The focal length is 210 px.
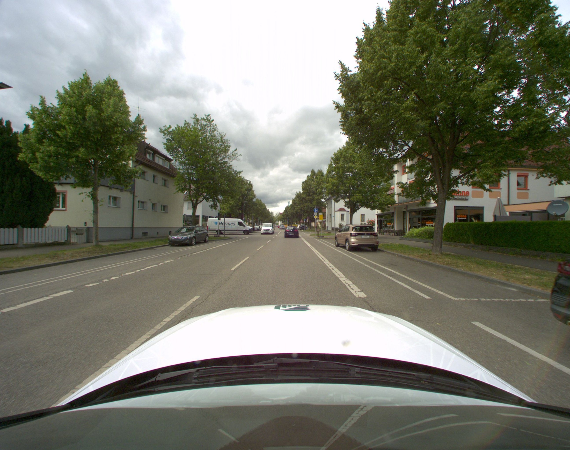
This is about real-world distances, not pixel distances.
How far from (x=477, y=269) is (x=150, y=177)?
82.3 ft

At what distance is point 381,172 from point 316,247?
601cm

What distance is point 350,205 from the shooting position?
22.7m

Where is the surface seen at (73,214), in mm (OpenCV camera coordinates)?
(-15122, -639, 14987)

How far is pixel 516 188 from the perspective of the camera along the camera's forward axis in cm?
2034

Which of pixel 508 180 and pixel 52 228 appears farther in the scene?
pixel 508 180

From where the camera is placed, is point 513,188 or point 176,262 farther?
point 513,188

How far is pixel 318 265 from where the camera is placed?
792 centimetres

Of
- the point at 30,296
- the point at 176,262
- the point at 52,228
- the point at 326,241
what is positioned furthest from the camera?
the point at 326,241

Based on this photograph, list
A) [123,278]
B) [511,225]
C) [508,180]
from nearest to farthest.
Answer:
[123,278] → [511,225] → [508,180]

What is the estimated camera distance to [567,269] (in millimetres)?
2461

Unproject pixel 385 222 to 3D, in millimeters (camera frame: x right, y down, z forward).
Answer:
(13704, -192, 30316)

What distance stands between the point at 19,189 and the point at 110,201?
595 cm

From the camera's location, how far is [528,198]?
20.4m

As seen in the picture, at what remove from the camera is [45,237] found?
1232 centimetres

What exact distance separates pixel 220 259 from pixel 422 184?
11.2m

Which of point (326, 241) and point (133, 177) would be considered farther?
point (326, 241)

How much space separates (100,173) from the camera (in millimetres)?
12249

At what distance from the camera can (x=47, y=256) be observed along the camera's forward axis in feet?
29.5

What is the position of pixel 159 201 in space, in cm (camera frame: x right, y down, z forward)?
(-1370, -230, 2252)

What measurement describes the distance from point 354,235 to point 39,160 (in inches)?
614

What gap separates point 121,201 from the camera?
57.3 ft

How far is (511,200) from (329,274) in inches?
964
